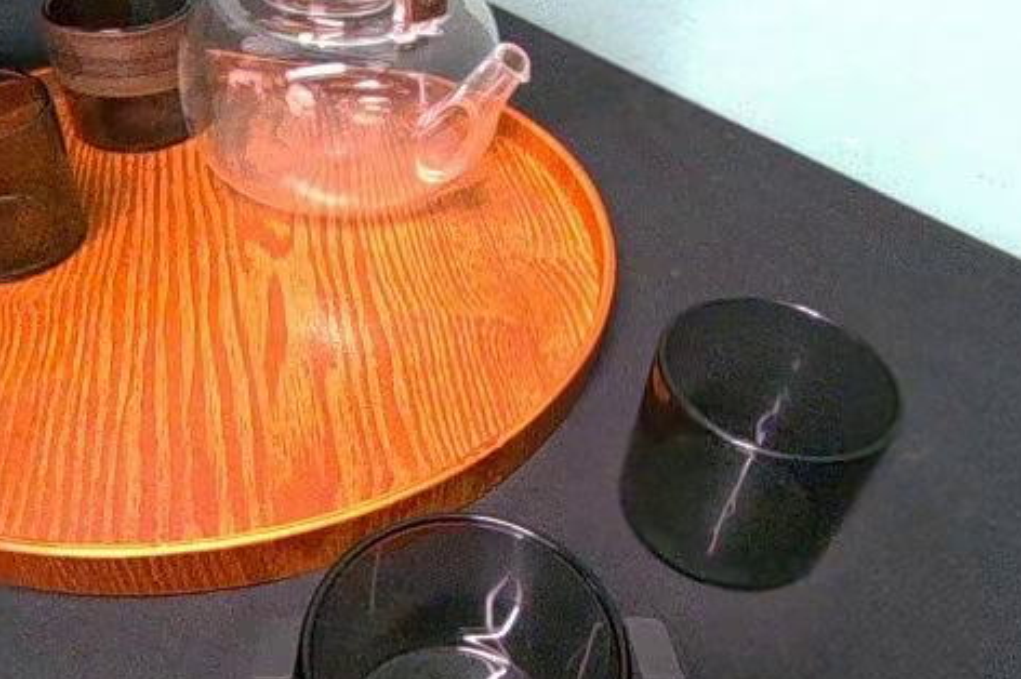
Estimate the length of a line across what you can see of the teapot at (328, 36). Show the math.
Real size ≈ 12.9 cm
Edges: (187, 36), (498, 36)
Size in the image = 498 − 187 = 311 px
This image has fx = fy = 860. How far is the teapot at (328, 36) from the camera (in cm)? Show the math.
Depth = focal length × real size ÷ size in the image = 860 × 12.9 ÷ 311 = 35.7 cm
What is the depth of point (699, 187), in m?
0.408
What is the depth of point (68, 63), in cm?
37.7
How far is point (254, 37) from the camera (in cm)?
33.4
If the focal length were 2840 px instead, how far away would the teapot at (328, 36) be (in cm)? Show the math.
Depth = focal length × real size ÷ size in the image = 2840 × 12.9 ÷ 311 = 117.8 cm
